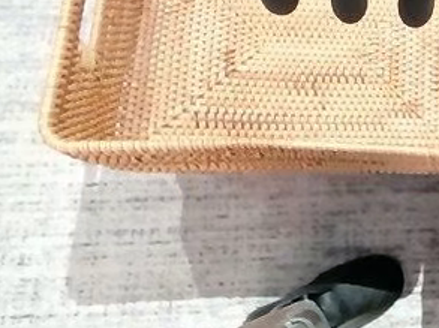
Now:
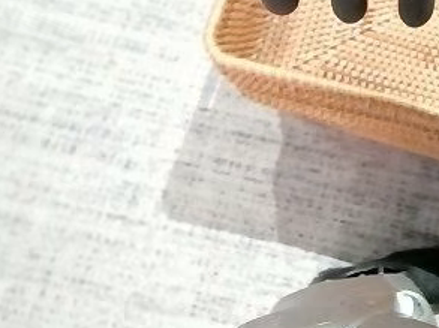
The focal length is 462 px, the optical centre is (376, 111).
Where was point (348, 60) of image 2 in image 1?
[218, 105]
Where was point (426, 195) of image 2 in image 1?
[339, 210]
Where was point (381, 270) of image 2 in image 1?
[305, 297]
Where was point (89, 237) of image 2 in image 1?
out of view
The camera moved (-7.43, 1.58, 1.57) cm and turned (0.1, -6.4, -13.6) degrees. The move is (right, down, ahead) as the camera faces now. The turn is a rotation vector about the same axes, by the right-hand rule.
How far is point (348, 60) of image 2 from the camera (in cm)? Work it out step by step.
In image 1: (218, 105)
Lens distortion: small
Corrected for the turn = (218, 105) rotated by (-0.1, 6.4, 13.6) degrees = (279, 76)
Parallax in x = 279 - 348 = -69 px
Pixels from centre = 279 - 376 = -97 px
Depth = (focal length * move right - pixels from centre * move ahead) / parallax = (462 * (-7.43) - (-97) * 1.57) / (-69) = (-3432.66 - (-152.29)) / (-69) = -3280.37 / (-69) = 47.5 cm
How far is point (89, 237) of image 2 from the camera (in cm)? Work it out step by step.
In image 1: out of view, so can't triangulate
Depth by eye ≈ 52.9 cm
